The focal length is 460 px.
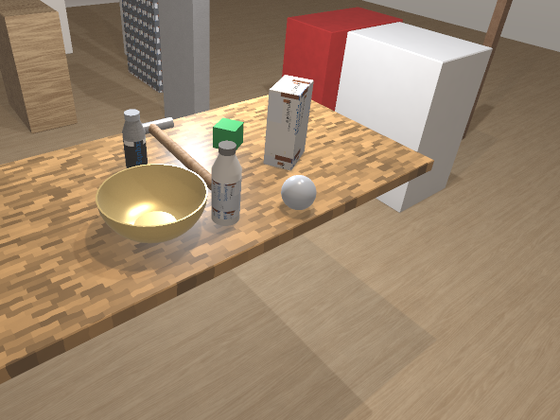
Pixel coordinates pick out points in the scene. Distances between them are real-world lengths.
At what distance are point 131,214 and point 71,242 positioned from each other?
4.49 inches

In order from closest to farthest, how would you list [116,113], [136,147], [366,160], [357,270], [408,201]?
[136,147]
[366,160]
[357,270]
[408,201]
[116,113]

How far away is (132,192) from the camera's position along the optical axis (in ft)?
2.718

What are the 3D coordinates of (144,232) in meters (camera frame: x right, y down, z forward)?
(-0.210, 0.035, 0.696)

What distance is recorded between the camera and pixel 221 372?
53.12 inches

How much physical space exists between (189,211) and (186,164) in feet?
0.539

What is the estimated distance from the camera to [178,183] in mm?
844

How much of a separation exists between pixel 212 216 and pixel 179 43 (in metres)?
1.688

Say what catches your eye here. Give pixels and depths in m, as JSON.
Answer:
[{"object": "bowl", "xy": [152, 201], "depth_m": 0.841}, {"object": "box", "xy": [288, 121], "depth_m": 0.931}, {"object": "bottle", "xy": [133, 139], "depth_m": 0.878}, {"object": "block", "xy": [228, 131], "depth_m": 1.012}]

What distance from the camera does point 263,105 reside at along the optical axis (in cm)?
126.4

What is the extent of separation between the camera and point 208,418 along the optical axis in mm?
1237

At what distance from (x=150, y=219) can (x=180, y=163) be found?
0.687ft

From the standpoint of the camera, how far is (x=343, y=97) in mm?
2072

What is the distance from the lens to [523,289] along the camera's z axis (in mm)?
1750

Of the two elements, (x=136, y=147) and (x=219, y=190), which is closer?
(x=219, y=190)

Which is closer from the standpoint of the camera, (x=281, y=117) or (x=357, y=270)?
(x=281, y=117)

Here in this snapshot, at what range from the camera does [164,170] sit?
2.757 ft

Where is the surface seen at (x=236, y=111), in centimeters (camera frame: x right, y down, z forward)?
(-11.7, -26.8, 122.1)
